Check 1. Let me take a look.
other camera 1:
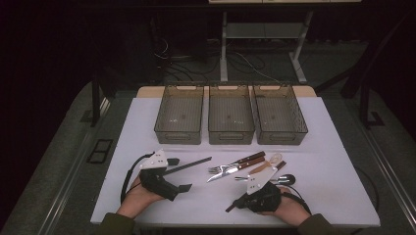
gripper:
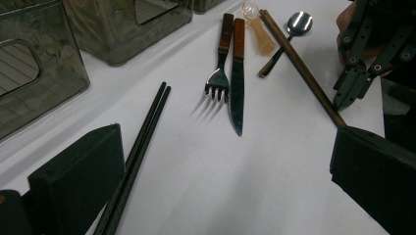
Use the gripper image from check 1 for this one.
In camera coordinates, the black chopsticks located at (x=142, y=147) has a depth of 15.7 centimeters.
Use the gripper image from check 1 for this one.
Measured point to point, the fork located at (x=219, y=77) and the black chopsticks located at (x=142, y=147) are 10.7 centimeters apart.
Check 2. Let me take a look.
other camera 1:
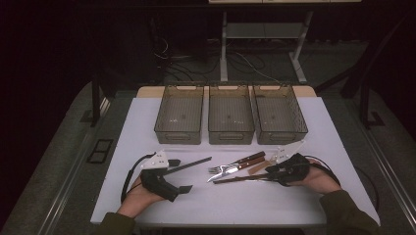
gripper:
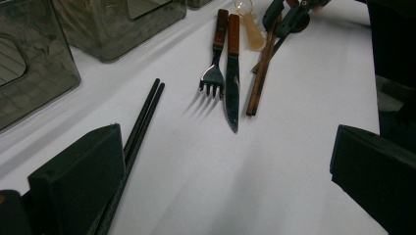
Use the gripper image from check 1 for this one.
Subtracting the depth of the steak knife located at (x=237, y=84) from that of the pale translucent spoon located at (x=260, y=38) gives 5.4 centimeters.
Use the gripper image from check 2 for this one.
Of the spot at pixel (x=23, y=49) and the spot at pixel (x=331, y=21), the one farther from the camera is the spot at pixel (x=331, y=21).
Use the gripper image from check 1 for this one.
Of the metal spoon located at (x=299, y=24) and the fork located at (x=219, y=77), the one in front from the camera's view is the fork.
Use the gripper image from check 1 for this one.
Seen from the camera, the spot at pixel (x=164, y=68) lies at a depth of 22.2 centimeters.
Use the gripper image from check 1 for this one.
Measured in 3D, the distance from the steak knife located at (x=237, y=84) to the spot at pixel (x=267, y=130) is 5.9 centimeters.
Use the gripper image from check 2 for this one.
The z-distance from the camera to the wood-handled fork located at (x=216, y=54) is 23.8 centimeters.
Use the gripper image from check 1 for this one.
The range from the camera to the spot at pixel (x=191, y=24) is 29.3 centimeters.
